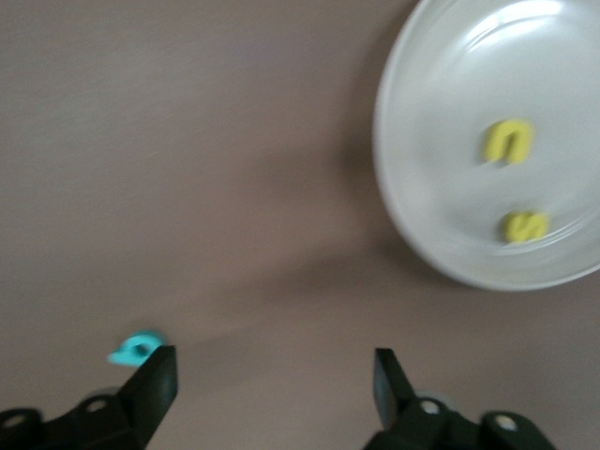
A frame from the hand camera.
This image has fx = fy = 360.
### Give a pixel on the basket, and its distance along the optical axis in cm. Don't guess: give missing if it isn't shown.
missing

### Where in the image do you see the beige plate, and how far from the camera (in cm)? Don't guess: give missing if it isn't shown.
x=441, y=254, 23.2 cm

